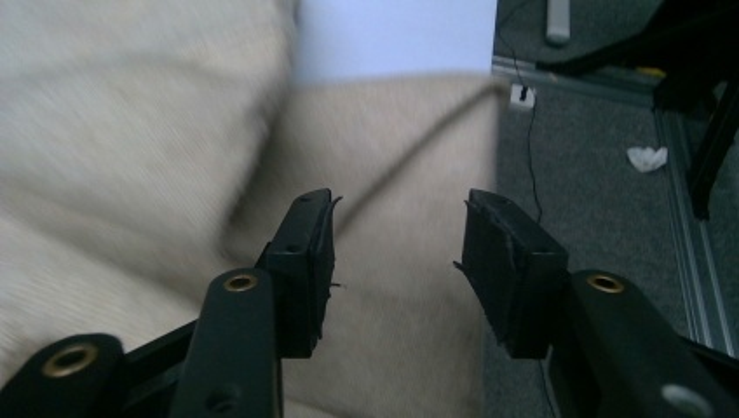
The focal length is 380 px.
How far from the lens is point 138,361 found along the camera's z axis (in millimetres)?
62

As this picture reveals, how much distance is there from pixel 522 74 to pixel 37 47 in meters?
1.163

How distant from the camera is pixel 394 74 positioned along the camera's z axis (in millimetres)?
170

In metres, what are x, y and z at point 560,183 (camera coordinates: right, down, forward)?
(0.479, -0.062, 0.945)

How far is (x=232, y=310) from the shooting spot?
63mm

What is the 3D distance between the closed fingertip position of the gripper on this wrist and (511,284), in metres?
0.041

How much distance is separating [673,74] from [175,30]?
4.221ft

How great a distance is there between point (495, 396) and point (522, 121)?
0.701 metres

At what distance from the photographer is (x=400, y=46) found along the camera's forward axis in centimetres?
17.7

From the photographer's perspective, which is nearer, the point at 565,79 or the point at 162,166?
the point at 162,166

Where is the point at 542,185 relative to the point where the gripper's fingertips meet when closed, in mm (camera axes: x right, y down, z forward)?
(425, -64, 830)

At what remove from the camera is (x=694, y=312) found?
2.657 feet

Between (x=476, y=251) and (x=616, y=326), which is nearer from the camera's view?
(x=616, y=326)

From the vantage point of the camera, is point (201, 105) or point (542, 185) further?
point (542, 185)

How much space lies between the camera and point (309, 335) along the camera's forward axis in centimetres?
7.8

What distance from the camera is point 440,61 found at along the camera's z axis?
0.173 meters

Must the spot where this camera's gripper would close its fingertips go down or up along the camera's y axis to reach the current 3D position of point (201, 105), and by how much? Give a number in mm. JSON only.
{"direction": "up", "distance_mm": 49}

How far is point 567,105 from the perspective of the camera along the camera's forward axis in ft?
3.485

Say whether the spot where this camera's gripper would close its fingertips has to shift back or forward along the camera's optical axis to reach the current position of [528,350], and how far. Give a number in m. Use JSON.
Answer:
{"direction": "back", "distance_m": 0.034}

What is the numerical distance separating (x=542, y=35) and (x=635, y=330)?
1.376 metres

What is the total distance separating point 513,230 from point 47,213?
158 mm

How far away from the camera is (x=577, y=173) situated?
95.9 cm

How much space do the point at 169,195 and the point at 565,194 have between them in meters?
0.971

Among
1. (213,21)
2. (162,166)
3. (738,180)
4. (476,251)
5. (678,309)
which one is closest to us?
(476,251)

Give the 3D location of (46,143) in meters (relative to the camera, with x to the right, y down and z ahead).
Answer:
(-0.122, -0.025, 0.142)

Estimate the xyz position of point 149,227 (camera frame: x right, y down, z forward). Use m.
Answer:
(-0.079, 0.007, 0.135)

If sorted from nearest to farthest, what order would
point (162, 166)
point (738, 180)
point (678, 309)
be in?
point (162, 166) → point (678, 309) → point (738, 180)
